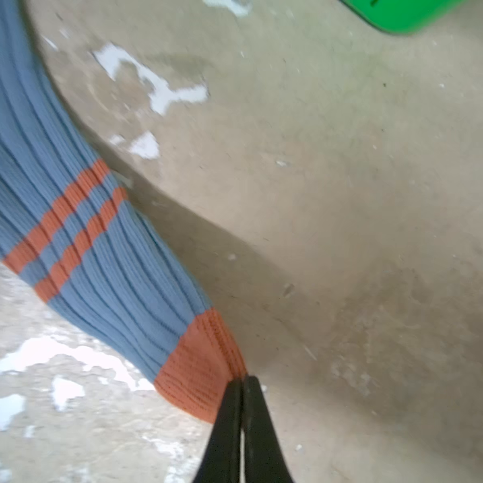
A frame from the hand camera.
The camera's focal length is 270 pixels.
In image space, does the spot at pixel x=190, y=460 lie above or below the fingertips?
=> below
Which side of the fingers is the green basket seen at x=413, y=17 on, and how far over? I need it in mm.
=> right: 98
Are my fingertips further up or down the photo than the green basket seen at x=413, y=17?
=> down
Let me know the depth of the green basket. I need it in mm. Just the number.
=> 154
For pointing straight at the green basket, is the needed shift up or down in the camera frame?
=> up
